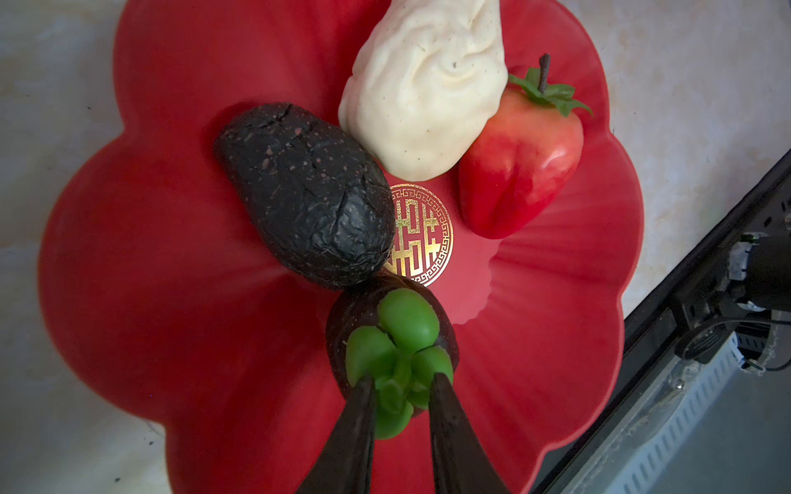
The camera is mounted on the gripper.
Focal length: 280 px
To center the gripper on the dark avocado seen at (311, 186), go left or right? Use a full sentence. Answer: To grasp the dark avocado seen at (311, 186), the jaws have to slide left.
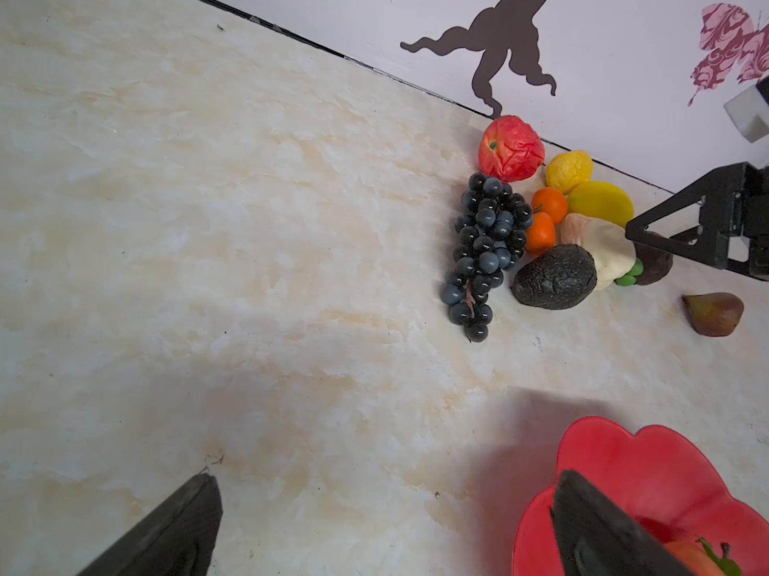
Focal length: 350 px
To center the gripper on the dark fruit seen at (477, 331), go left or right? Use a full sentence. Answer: To grasp the dark fruit seen at (477, 331), the jaws have to slide right.
